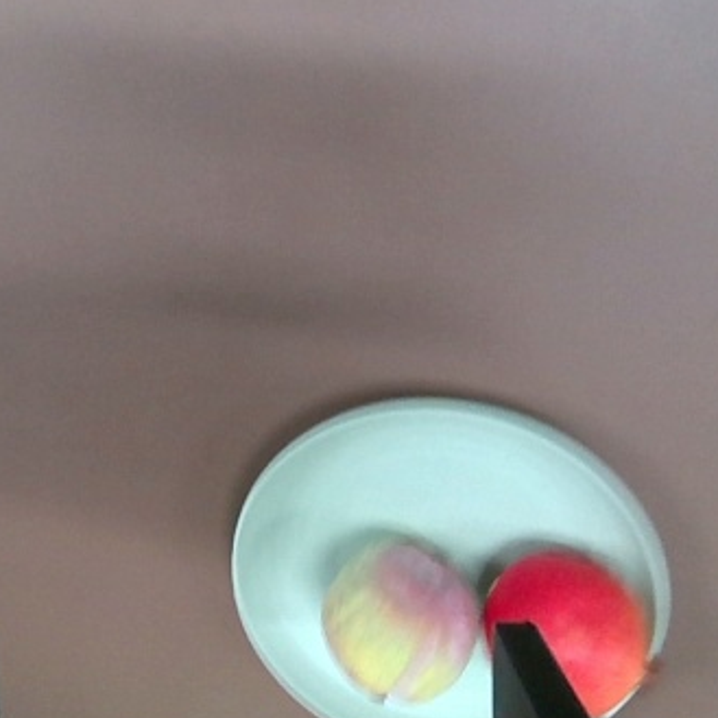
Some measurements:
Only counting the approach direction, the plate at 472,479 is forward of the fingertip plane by 265 millimetres.
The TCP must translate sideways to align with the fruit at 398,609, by 60 millimetres right.
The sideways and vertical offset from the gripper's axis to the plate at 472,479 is 102 millimetres right and 47 millimetres down.
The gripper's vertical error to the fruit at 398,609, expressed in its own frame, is 100 millimetres down.
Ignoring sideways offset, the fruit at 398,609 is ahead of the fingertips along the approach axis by 227 millimetres.
